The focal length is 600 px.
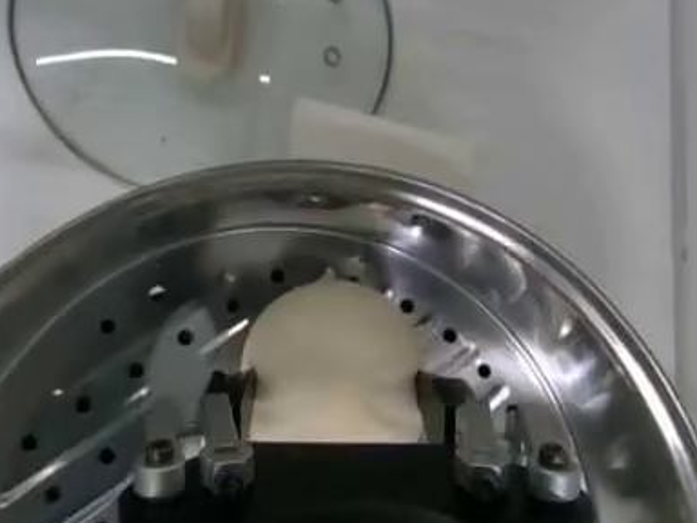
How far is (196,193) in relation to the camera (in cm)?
26.1

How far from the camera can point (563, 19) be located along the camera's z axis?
508mm

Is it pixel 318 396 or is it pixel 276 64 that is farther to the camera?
pixel 276 64

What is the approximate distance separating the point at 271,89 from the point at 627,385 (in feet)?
1.040

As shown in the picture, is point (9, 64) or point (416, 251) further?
point (9, 64)

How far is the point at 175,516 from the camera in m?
0.131

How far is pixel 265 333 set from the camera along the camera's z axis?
0.244 m

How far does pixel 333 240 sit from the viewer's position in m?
0.277

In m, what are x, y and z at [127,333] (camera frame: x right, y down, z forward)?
(-0.101, 0.033, 0.265)

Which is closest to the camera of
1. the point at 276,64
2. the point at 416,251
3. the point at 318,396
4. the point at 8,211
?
the point at 318,396

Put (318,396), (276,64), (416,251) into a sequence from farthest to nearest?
(276,64) > (416,251) > (318,396)

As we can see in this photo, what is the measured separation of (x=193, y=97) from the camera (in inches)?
16.60

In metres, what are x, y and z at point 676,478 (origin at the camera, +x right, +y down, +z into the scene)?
(0.113, 0.075, 0.214)

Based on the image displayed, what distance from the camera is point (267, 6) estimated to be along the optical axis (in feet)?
1.467

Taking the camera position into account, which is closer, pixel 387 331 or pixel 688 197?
pixel 387 331

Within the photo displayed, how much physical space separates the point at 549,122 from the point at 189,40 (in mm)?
287

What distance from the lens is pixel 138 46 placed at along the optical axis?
0.420 meters

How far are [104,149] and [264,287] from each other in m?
0.201

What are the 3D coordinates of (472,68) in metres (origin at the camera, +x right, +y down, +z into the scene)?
(0.099, -0.155, 0.479)

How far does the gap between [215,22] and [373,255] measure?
208mm

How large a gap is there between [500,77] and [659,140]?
14.6 cm

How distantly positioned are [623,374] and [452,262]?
83 mm

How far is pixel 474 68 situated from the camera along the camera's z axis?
48.0cm
